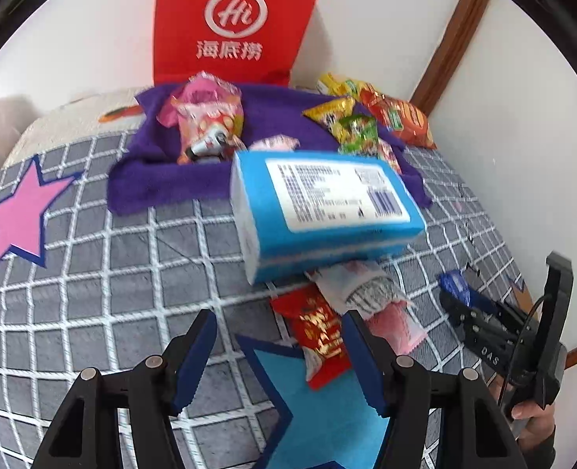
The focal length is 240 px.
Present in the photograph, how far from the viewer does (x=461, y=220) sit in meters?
0.327

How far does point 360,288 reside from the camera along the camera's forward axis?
16.3cm

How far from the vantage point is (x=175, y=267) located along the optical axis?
0.546ft

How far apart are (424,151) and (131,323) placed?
0.561 m

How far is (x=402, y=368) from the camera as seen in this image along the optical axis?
0.216 ft

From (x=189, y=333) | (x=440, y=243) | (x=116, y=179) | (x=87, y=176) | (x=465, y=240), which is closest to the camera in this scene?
(x=189, y=333)

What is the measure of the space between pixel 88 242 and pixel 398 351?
273 mm

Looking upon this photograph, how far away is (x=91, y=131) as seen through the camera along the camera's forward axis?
0.758 feet

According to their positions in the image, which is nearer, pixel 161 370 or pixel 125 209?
pixel 161 370

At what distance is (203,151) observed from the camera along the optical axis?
0.651ft

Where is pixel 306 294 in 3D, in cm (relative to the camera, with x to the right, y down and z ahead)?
(1.4, 4.5, 17.7)

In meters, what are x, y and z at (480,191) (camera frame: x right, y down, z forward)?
(0.528, -0.131, 0.500)

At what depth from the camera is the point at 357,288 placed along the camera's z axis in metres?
0.164

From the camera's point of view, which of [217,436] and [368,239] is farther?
[368,239]

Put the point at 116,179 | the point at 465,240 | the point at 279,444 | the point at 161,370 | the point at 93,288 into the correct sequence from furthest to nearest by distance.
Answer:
the point at 465,240 → the point at 116,179 → the point at 93,288 → the point at 279,444 → the point at 161,370

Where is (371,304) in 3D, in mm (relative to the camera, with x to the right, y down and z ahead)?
(58, 47, 155)

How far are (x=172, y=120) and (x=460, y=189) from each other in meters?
0.518

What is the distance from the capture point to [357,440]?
120 mm

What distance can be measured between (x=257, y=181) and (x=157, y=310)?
4.46 inches

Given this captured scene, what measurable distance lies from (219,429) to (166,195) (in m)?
0.186

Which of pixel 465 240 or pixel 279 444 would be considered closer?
pixel 279 444

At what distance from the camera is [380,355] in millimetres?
76

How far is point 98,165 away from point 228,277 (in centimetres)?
20.2
